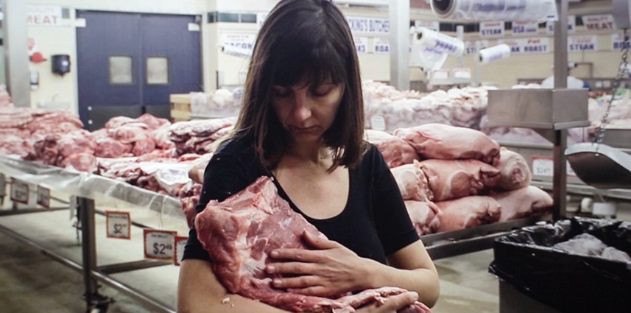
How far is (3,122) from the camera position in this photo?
6.22 metres

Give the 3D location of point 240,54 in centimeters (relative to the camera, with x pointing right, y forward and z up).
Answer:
(-73, 687, 98)

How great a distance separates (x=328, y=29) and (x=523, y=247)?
145cm

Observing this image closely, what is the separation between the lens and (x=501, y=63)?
13.9m

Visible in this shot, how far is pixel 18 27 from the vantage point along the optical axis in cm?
737

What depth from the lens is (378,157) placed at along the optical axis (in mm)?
1576

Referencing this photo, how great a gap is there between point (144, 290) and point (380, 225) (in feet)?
13.0

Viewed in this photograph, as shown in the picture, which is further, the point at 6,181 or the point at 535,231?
the point at 6,181

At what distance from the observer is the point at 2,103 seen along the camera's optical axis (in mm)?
7037

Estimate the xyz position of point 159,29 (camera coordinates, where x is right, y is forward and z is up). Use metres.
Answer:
(-2.45, 11.12, 1.99)

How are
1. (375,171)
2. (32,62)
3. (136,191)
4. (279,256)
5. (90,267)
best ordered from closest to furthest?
(279,256) → (375,171) → (136,191) → (90,267) → (32,62)

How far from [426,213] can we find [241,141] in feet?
6.17

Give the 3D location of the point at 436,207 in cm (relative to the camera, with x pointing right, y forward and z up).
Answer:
(54, 323, -23)

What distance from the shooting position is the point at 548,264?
2438 millimetres

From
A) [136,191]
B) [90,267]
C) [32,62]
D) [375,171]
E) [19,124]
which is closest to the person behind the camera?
[375,171]

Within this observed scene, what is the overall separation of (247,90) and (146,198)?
2.17 m

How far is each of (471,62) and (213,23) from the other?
6064 millimetres

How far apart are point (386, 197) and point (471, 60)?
13837 millimetres

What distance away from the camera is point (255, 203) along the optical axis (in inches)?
52.7

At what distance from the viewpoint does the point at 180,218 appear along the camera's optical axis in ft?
10.5

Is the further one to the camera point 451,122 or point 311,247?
point 451,122

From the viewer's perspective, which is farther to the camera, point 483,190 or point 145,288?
point 145,288

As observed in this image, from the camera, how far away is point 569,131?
218 inches
